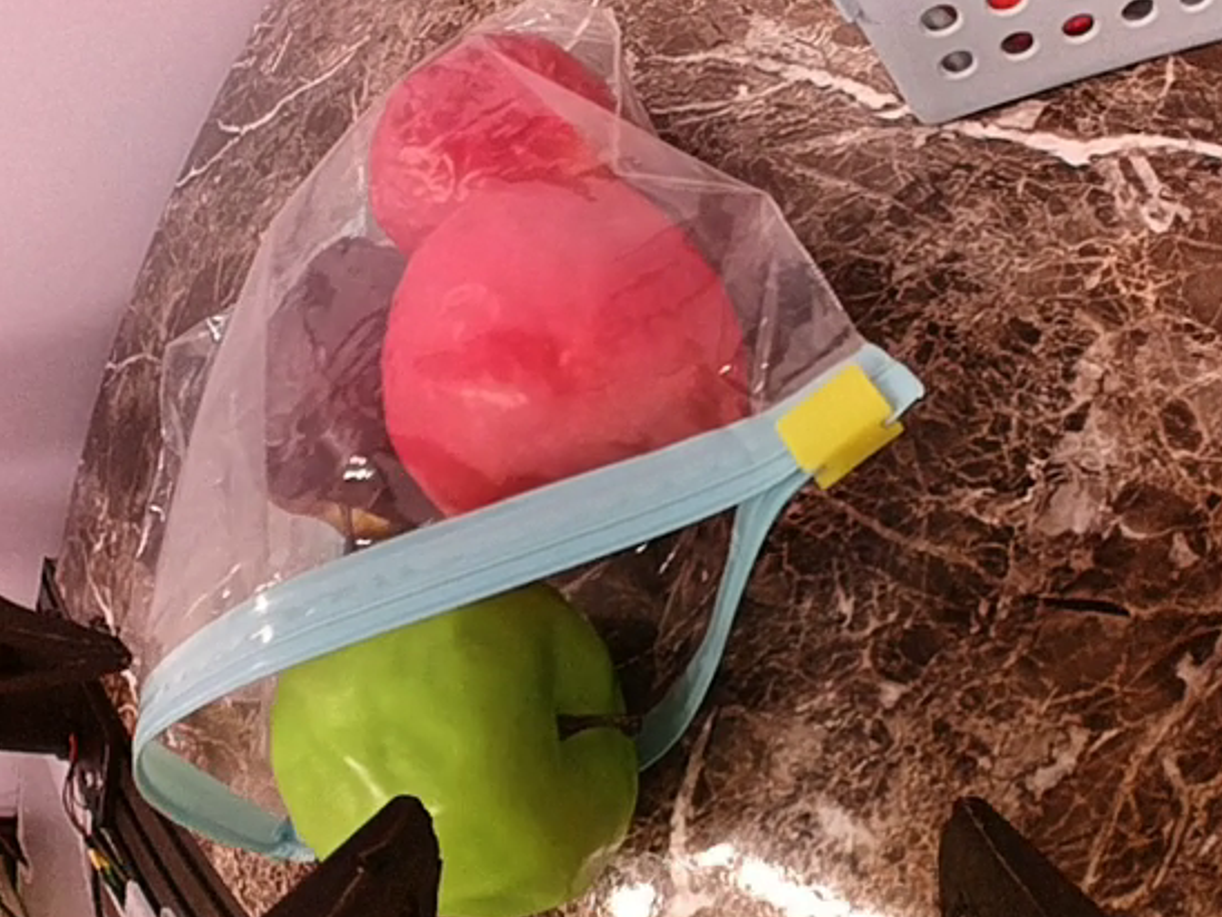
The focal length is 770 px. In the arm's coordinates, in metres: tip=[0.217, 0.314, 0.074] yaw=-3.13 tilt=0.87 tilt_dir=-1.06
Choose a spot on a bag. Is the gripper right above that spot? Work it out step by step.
Bag: pixel (525, 349)
Where the gripper would land: (846, 782)
Gap right in the image ≈ -0.036 m
Gap up in the image ≈ 0.080 m
Image right, in the arm's axes = (cos(yaw), sin(yaw)) = (cos(-3.13), sin(-3.13)) = (-1.000, -0.012)
Image up, in the arm's axes = (-sin(yaw), cos(yaw)) = (0.012, -1.000)
Move = gap right * image right + gap up * image up = -0.036 * (-1.000, -0.012) + 0.080 * (0.012, -1.000) = (0.037, -0.080) m
Goal = tip + move = (0.217, 0.314) + (0.037, -0.080) = (0.254, 0.234) m
Length of the move = sqrt(0.037^2 + (-0.080)^2) = 0.088 m
Lined up (within 0.02 m)? 0.088 >= 0.02, so no
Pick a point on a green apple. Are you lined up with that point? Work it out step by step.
Green apple: pixel (442, 710)
Where the gripper would land: (846, 782)
Gap right in the image ≈ -0.047 m
Gap up in the image ≈ 0.017 m
Image right, in the arm's axes = (cos(yaw), sin(yaw)) = (cos(-3.13), sin(-3.13)) = (-1.000, -0.012)
Image up, in the arm's axes = (-sin(yaw), cos(yaw)) = (0.012, -1.000)
Move = gap right * image right + gap up * image up = -0.047 * (-1.000, -0.012) + 0.017 * (0.012, -1.000) = (0.047, -0.016) m
Goal = tip + move = (0.217, 0.314) + (0.047, -0.016) = (0.264, 0.298) m
Length of the move = sqrt(0.047^2 + (-0.016)^2) = 0.050 m
Lined up (within 0.02 m)? 0.050 >= 0.02, so no
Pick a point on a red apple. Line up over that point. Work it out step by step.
Red apple: pixel (565, 333)
Where the gripper would land: (846, 782)
Gap right in the image ≈ -0.030 m
Gap up in the image ≈ 0.083 m
Image right, in the arm's axes = (cos(yaw), sin(yaw)) = (cos(-3.13), sin(-3.13)) = (-1.000, -0.012)
Image up, in the arm's axes = (-sin(yaw), cos(yaw)) = (0.012, -1.000)
Move = gap right * image right + gap up * image up = -0.030 * (-1.000, -0.012) + 0.083 * (0.012, -1.000) = (0.031, -0.083) m
Goal = tip + move = (0.217, 0.314) + (0.031, -0.083) = (0.248, 0.231) m
Length of the move = sqrt(0.031^2 + (-0.083)^2) = 0.089 m
Lined up to begin with (within 0.02 m)? 0.089 >= 0.02, so no
